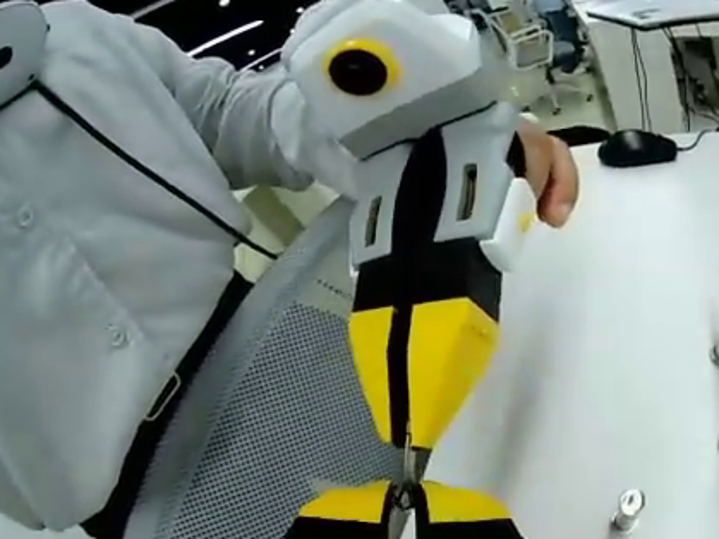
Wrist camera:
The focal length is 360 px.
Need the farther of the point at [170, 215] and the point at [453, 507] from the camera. The point at [170, 215].
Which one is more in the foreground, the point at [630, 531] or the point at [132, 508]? The point at [630, 531].
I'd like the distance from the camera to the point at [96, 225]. 0.180 meters.
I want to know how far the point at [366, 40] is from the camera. 0.113 meters.
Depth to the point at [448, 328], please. 0.105 meters.
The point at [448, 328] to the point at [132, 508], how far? 0.235 meters.
